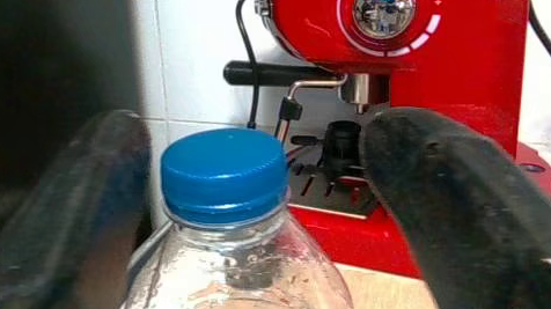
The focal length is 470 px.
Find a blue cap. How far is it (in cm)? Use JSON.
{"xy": [222, 175], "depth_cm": 11.3}
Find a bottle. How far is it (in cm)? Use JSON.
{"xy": [236, 291], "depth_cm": 12.0}
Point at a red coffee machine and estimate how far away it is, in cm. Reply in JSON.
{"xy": [401, 23], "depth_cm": 35.1}
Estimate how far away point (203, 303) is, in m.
0.12
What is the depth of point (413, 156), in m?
0.08
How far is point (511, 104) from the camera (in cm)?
36.9
